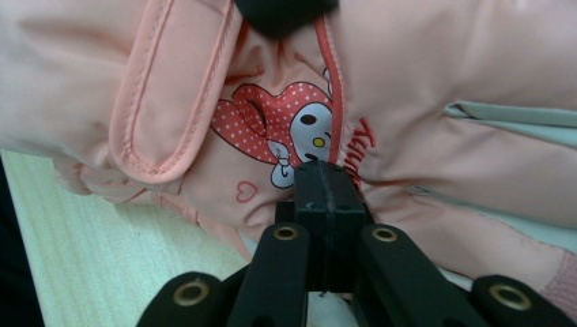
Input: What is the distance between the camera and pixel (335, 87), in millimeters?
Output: Around 88 mm.
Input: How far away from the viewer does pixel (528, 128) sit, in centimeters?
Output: Around 8.4 cm.
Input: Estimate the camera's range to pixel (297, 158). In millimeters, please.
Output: Around 102 mm.
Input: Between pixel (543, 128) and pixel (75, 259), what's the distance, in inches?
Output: Around 7.2 in.
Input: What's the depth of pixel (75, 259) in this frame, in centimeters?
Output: Around 13.2 cm.
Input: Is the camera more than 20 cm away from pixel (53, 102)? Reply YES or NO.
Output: NO.
